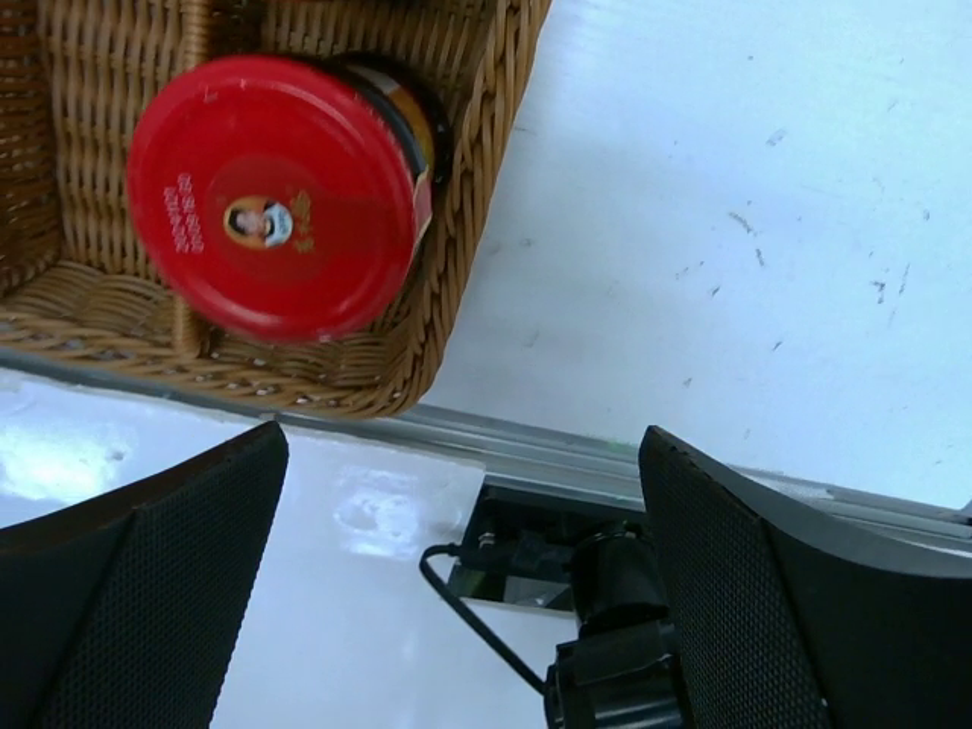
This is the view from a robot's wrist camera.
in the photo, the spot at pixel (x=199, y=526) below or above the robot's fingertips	below
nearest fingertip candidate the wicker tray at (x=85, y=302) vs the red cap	red cap
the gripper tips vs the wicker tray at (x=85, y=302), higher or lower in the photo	lower
